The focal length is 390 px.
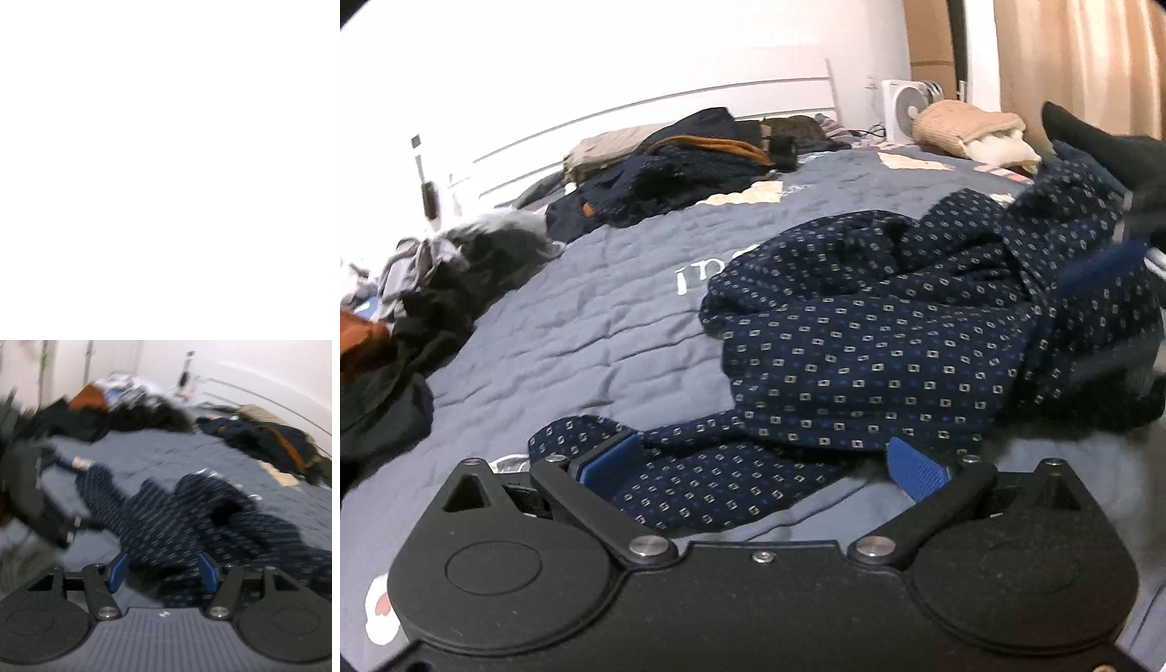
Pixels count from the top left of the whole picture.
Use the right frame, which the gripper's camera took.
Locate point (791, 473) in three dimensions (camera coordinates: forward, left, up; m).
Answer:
(0.211, -0.017, -0.077)

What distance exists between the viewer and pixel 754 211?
0.694m

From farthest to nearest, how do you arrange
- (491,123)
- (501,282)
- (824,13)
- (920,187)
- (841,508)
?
(824,13), (491,123), (920,187), (501,282), (841,508)

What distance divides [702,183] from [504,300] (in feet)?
1.670

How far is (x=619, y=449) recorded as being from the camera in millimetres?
117

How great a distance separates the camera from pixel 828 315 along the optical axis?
223 millimetres

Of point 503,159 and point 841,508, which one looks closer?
point 841,508

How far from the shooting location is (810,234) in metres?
0.290

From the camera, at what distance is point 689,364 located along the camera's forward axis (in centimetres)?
32.5

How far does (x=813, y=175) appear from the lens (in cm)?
91.1

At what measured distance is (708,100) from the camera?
1451 millimetres

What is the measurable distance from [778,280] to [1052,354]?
0.204 m

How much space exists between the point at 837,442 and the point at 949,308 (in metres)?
0.104

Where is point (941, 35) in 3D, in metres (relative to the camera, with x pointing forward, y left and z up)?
(1.305, -0.882, 1.508)

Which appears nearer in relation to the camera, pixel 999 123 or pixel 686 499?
pixel 686 499

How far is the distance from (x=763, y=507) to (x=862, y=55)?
2164mm

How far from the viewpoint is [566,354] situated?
36.3 cm

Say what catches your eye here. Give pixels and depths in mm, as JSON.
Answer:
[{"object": "bed", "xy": [557, 330], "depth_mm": 405}]
